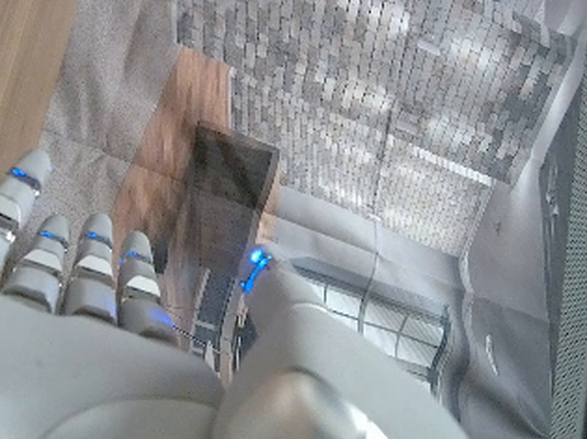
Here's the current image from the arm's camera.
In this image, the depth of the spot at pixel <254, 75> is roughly 60cm.
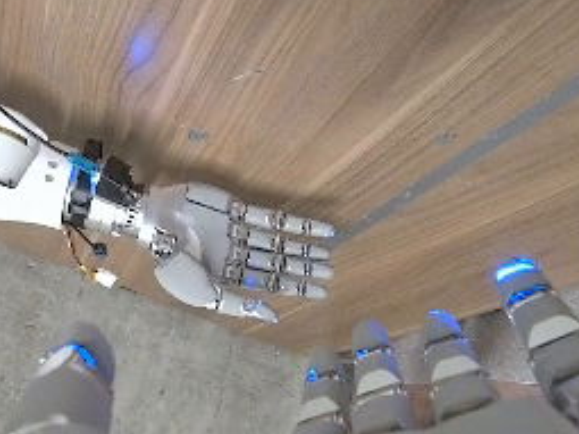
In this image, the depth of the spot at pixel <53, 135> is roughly 56cm.
